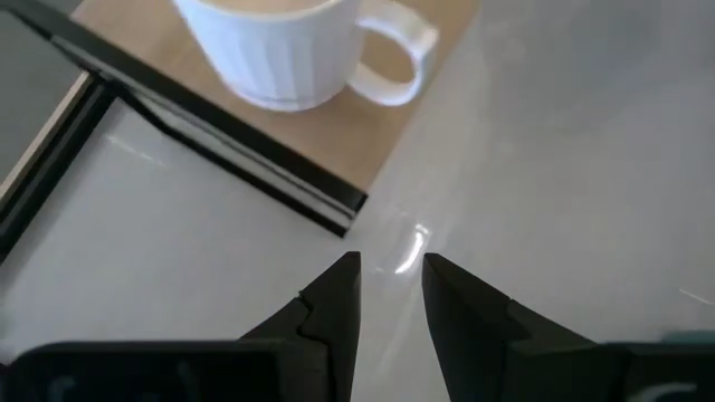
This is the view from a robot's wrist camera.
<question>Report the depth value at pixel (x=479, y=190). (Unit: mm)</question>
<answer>374 mm</answer>
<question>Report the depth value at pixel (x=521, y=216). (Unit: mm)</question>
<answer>374 mm</answer>
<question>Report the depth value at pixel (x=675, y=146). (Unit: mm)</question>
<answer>401 mm</answer>
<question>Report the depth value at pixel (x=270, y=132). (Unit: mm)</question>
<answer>202 mm</answer>
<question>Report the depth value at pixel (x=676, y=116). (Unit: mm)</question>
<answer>406 mm</answer>
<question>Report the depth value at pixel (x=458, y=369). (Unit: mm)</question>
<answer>78 mm</answer>
